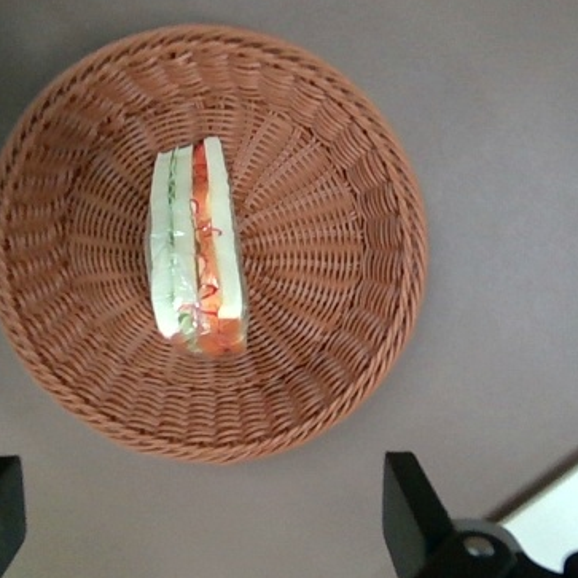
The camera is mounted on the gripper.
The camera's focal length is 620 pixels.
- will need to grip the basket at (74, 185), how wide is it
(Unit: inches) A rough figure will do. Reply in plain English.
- The breadth of the basket at (74, 185) is about 11 in.
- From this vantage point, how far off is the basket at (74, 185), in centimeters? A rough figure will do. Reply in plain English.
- The z-distance from the camera to the basket at (74, 185) is 44 cm.
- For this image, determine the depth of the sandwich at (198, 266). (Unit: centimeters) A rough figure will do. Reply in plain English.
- From where the picture was taken, the sandwich at (198, 266) is about 35 cm away.
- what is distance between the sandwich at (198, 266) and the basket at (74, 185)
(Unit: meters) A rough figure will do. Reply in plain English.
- The 3D distance between the sandwich at (198, 266) and the basket at (74, 185) comes to 0.14 m.
